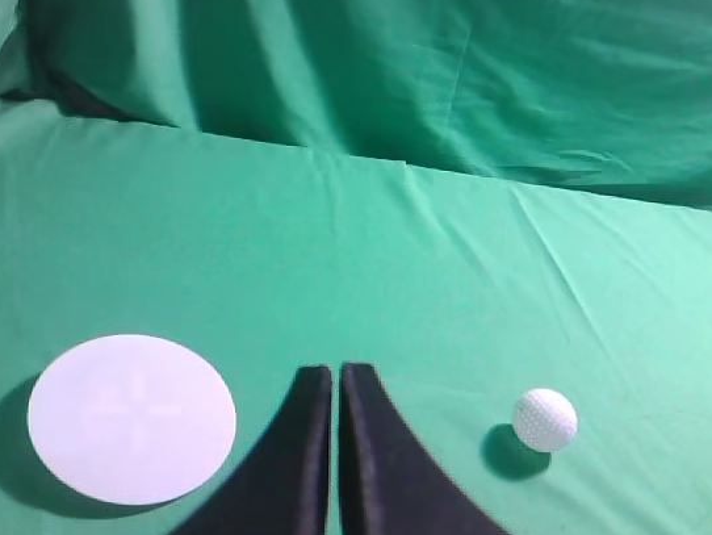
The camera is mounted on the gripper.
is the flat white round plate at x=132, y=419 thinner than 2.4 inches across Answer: no
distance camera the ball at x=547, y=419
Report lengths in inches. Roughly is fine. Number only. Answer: 16
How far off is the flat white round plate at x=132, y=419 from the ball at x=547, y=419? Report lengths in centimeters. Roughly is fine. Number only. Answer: 25
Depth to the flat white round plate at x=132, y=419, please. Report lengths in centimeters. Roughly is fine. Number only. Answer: 38
